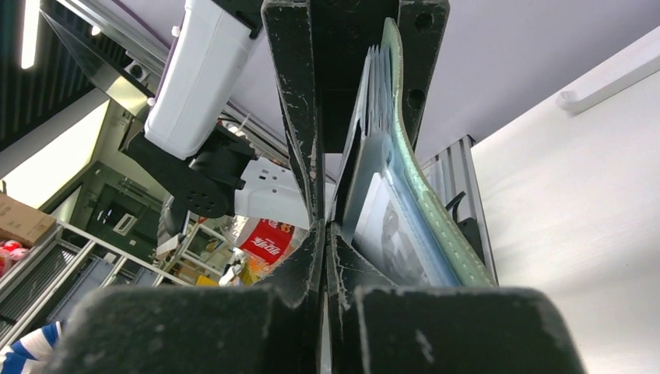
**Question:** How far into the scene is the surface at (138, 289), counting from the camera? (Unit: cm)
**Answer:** 3.4 cm

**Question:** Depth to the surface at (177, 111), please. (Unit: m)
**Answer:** 0.319 m

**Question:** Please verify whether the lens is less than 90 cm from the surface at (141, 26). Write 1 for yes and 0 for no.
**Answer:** 1

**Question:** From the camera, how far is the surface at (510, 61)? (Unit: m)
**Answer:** 0.552 m

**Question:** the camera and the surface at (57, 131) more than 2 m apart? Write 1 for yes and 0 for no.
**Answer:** 1

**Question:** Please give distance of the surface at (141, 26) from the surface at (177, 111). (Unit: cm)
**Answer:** 43.6 cm

